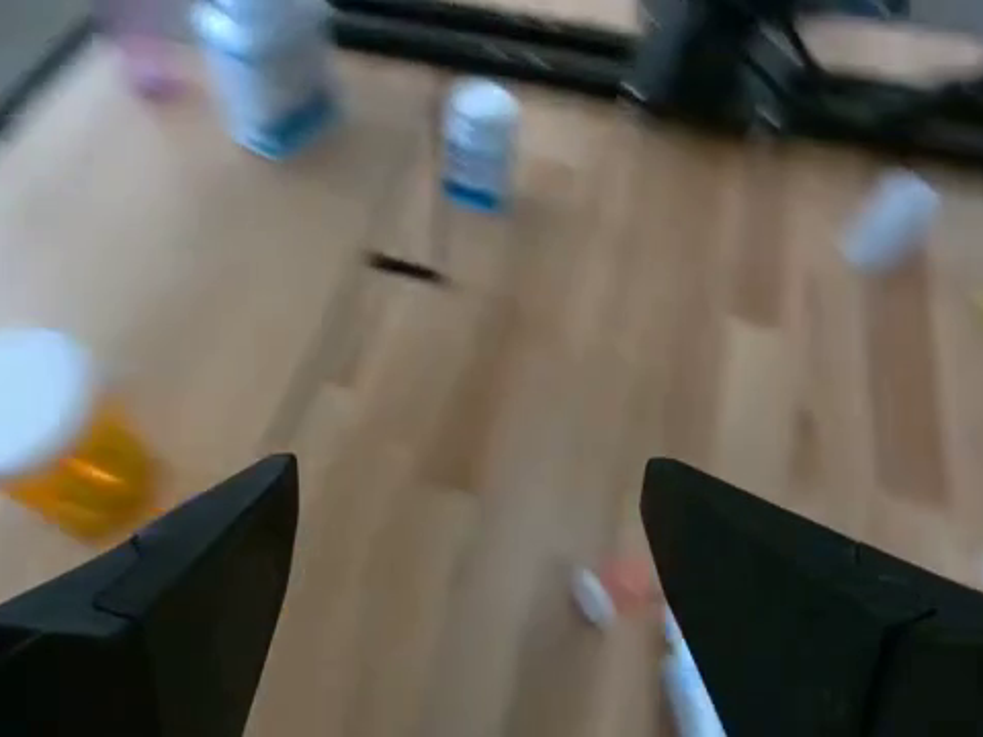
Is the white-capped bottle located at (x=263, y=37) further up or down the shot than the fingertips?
up
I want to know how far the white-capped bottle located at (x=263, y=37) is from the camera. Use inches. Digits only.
10.5
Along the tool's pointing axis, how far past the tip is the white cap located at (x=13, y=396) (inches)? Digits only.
2.7
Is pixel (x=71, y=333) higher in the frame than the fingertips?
yes
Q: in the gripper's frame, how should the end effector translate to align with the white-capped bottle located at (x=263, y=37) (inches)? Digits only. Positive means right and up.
(-3.0, +3.6)
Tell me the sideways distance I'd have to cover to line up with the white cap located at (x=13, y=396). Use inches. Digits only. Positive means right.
-4.8
